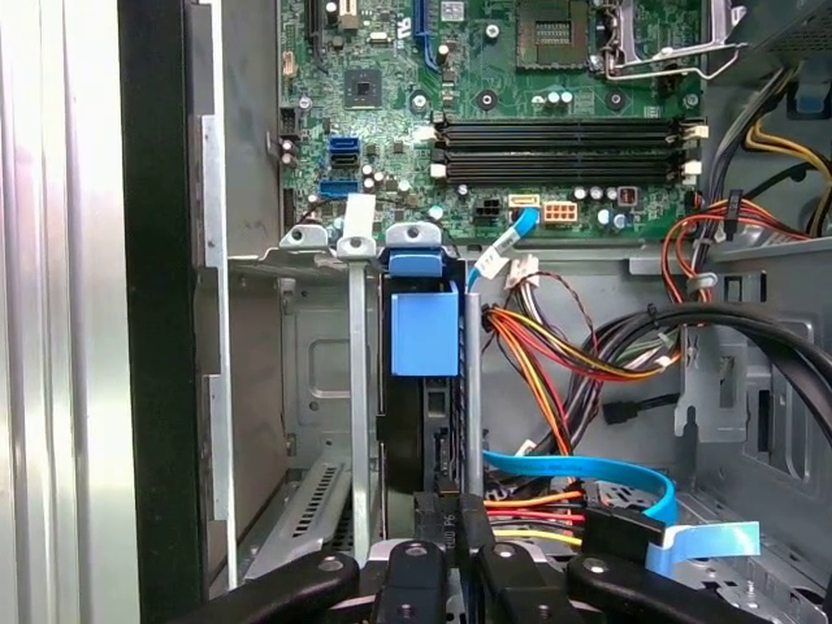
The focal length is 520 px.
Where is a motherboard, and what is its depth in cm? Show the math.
Location: (469, 111)
Endpoints: (280, 120), (700, 120)
Span in pixels = 700 − 280 = 420 px
True span ≈ 24.0 cm
Distance from the camera = focal length × true span ÷ span in pixels = 520 × 24.0 ÷ 420 = 29.7 cm
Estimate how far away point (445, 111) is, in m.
0.302
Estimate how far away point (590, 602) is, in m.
0.100
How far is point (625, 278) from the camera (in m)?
0.317
